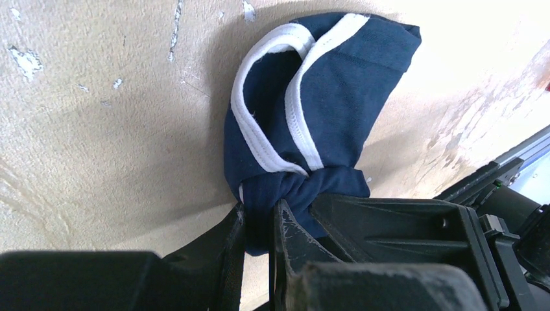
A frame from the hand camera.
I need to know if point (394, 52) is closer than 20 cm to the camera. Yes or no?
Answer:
Yes.
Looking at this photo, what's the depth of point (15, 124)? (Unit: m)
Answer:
Approximately 0.084 m.
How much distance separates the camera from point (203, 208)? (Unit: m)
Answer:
Approximately 0.145 m.
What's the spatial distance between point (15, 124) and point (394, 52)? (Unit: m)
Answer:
Approximately 0.156 m.
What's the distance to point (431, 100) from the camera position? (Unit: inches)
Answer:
Approximately 8.3 in.
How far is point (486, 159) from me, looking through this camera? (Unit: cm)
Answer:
Approximately 37.7 cm.
